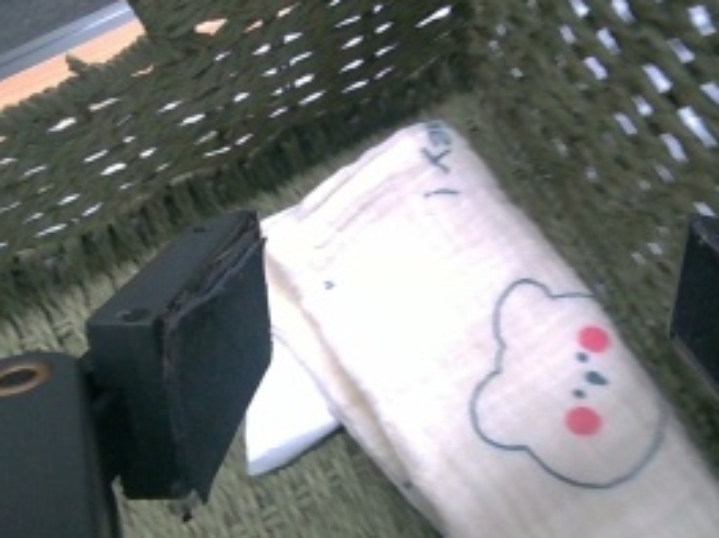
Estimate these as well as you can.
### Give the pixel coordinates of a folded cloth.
509,400

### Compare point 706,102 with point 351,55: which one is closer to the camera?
Point 706,102

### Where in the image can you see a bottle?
Bottle not visible

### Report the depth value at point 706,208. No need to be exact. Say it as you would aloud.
Five inches

